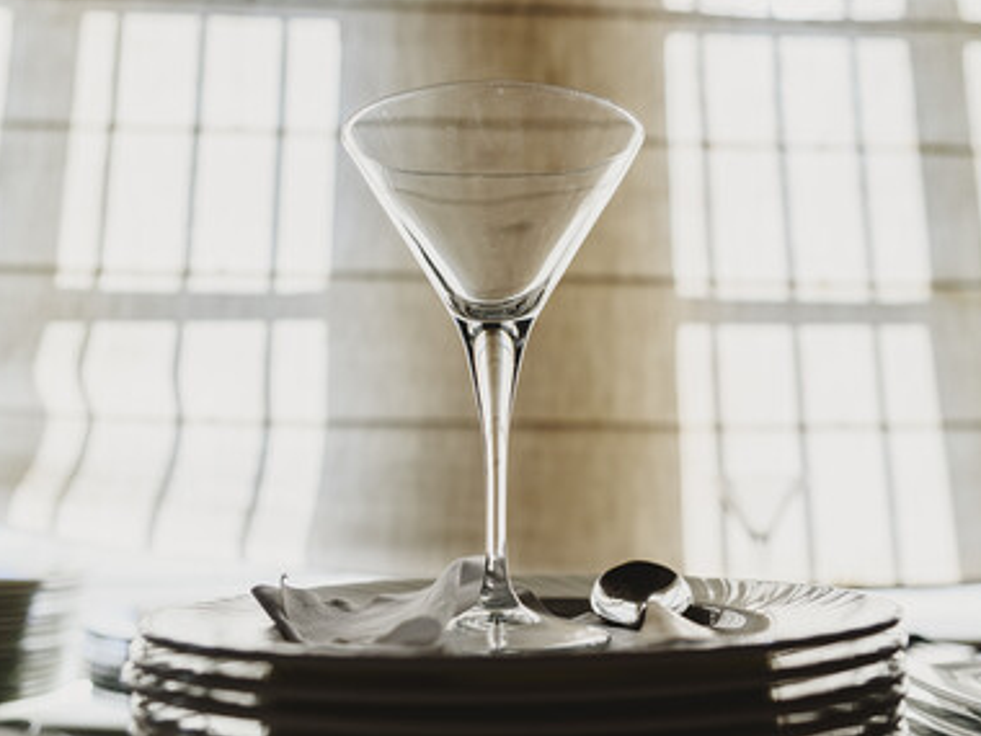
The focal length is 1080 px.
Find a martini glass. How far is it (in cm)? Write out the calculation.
Location: (496, 264)
Opposite edges: (486, 83), (512, 646)
Size in pixels = √((512 − 486)² + (646 − 83)²) = 564 px
Physical size ≈ 19.4 cm
Depth = focal length × physical size ÷ size in pixels = 1080 × 19.4 ÷ 564 = 37.1 cm
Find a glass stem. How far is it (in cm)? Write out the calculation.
Location: (494, 422)
Opposite edges: (494, 324), (499, 618)
Size in pixels = √((499 − 494)² + (618 − 324)²) = 294 px
Physical size ≈ 10.5 cm
Depth = focal length × physical size ÷ size in pixels = 1080 × 10.5 ÷ 294 = 38.6 cm
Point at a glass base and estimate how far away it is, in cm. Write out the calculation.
Location: (520, 633)
Opposite edges: (447, 631), (607, 636)
Size in pixels = √((607 − 447)² + (636 − 631)²) = 160 px
Physical size ≈ 4.7 cm
Depth = focal length × physical size ÷ size in pixels = 1080 × 4.7 ÷ 160 = 31.7 cm
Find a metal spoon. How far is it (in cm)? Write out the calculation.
Location: (638, 592)
Opposite edges: (589, 597), (690, 587)
Size in pixels = √((690 − 589)² + (597 − 587)²) = 101 px
Physical size ≈ 3.6 cm
Depth = focal length × physical size ÷ size in pixels = 1080 × 3.6 ÷ 101 = 38.5 cm
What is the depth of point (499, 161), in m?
0.36
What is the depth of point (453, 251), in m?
0.37
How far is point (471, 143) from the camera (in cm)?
37.1
